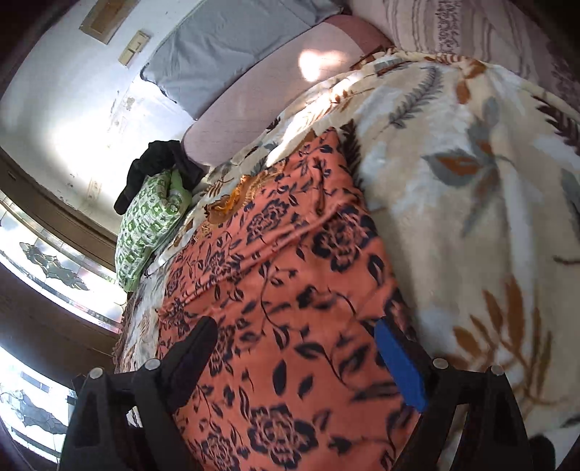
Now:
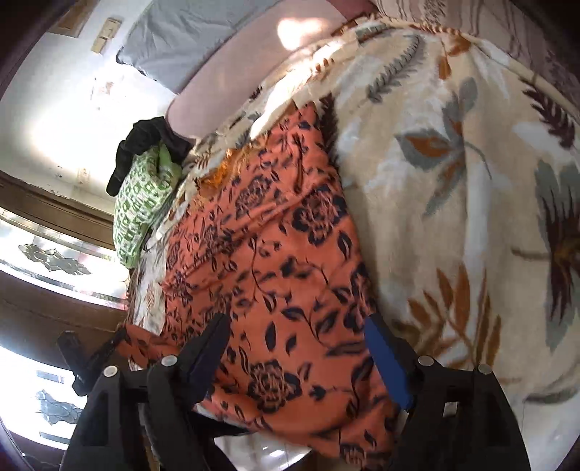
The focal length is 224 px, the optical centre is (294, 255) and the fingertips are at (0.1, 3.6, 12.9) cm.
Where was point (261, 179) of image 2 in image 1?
[278, 204]
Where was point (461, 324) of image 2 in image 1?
[516, 343]
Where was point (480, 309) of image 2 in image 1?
[534, 324]
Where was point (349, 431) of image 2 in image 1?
out of view
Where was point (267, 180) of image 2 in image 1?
[284, 204]
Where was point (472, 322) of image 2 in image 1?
[527, 339]
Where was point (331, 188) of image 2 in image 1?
[358, 208]
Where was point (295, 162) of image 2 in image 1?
[316, 185]
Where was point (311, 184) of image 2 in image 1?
[335, 204]
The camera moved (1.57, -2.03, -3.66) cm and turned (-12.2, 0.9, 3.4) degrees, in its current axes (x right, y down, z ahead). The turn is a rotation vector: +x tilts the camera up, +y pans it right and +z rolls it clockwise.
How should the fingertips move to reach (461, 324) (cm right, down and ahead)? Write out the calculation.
Same point in image 1: (516, 343)
Lens distortion: too large to triangulate
Depth by eye ≈ 11.8 cm
Right of the camera ≈ 11.7 cm
Down from the camera ≈ 4.9 cm
Offset = (right, down, depth) - fingertips = (11.7, 4.9, 11.8) - (0.1, 3.6, 12.9) = (11.6, 1.3, -1.1) cm
If I closed now, would that point be between the fingertips? no
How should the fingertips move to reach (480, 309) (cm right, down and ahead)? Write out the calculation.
Same point in image 1: (534, 324)
Lens distortion: too large to triangulate
Depth by eye ≈ 11.2 cm
Right of the camera ≈ 13.0 cm
Down from the camera ≈ 3.8 cm
Offset = (right, down, depth) - fingertips = (13.0, 3.8, 11.2) - (0.1, 3.6, 12.9) = (12.9, 0.2, -1.7) cm
If I closed now, would that point be between the fingertips? no
